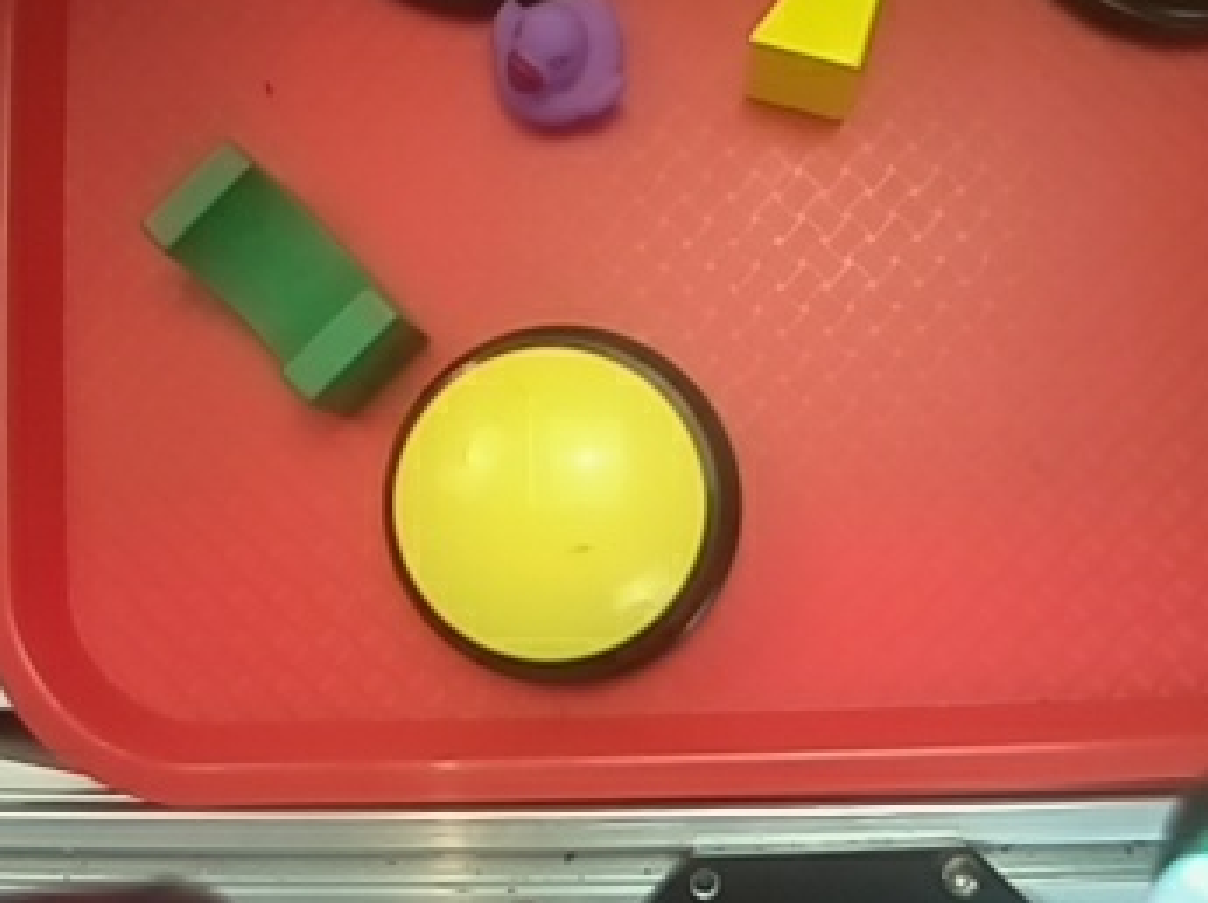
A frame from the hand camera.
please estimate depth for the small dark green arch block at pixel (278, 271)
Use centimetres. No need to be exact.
28 centimetres

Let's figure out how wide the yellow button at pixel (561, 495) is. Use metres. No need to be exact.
0.08 metres

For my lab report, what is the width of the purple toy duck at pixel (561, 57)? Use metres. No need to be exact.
0.03 metres

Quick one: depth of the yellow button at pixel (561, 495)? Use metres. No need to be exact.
0.25 metres

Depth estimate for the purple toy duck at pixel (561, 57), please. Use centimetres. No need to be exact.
27 centimetres

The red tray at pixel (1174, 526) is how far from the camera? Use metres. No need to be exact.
0.29 metres

